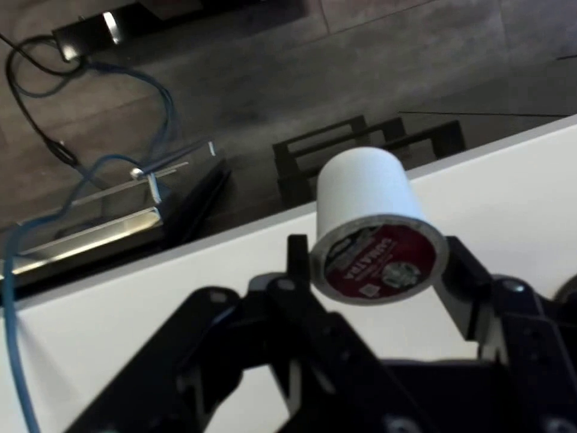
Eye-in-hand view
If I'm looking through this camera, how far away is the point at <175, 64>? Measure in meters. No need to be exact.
~1.17 meters
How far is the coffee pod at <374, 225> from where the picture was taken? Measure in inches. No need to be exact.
~6 inches
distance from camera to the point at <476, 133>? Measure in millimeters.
~562 millimeters
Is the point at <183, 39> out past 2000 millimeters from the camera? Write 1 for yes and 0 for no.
0
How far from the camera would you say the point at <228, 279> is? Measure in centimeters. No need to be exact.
~41 centimeters
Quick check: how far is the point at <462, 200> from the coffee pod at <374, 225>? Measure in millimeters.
~287 millimeters
